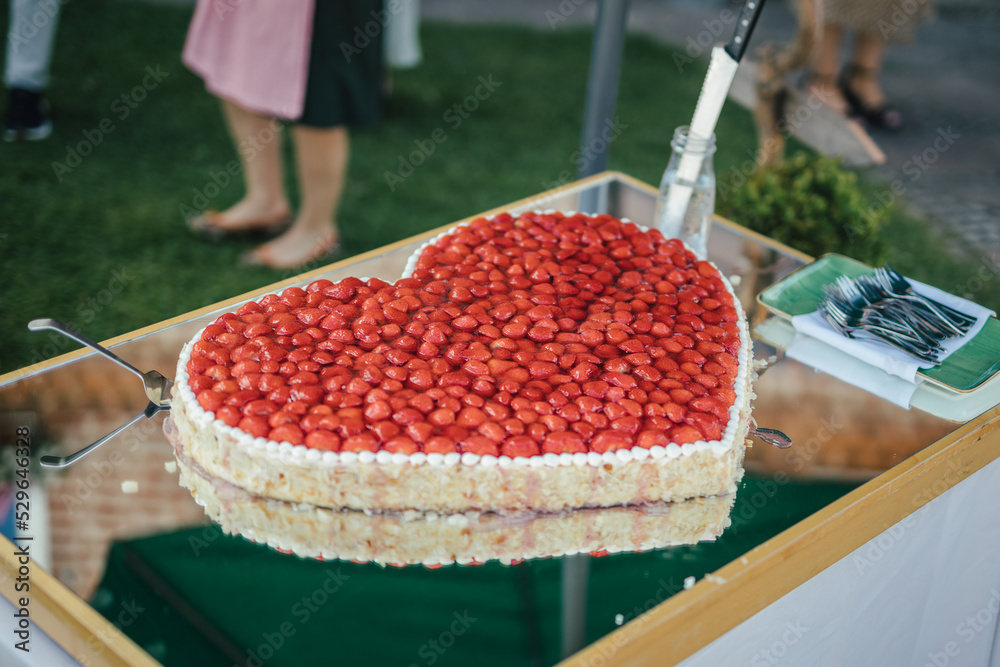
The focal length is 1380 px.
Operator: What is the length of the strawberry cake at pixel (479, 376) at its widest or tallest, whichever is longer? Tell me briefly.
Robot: About 1.7 feet, I think.
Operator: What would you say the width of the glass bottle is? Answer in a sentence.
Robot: I'd say 0.2 feet.
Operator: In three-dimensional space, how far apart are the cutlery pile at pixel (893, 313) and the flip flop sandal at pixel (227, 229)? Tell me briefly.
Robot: About 4.7 feet apart.
